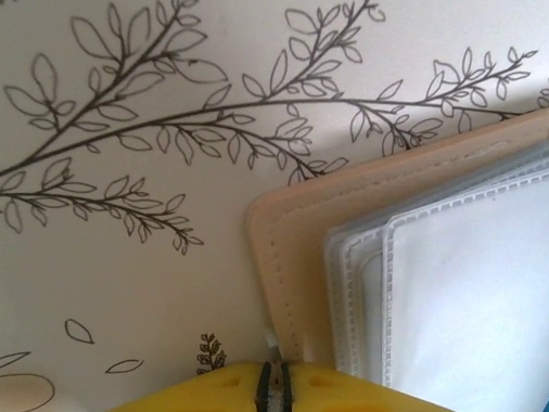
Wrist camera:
What's the front-to-back distance from the point at (179, 230) to the point at (449, 391), relative to the camera? Use metres.
=> 0.033 m.
Quick one: depth of the point at (264, 167)? Use metres.
=> 0.069 m.
how far away is the point at (433, 152) from the camera in this shot
Use metres.
=> 0.077 m.
How far off is the point at (33, 347) from whoever took this picture? Use metres.
=> 0.071 m.
Give the 3D distance separating the point at (33, 347) and the point at (171, 219). Use metres.
=> 0.034 m.
